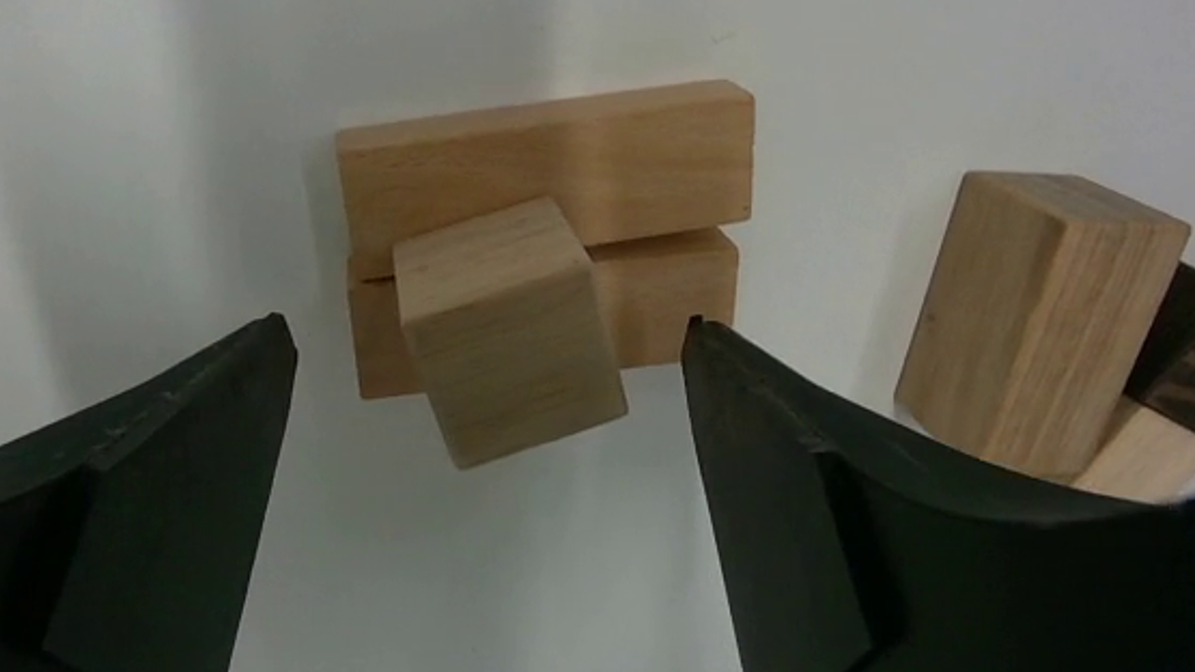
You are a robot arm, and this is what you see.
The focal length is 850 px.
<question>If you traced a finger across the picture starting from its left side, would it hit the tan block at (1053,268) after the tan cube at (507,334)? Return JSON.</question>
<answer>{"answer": "yes"}</answer>
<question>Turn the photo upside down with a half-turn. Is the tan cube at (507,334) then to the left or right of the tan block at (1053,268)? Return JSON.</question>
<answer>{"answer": "right"}</answer>
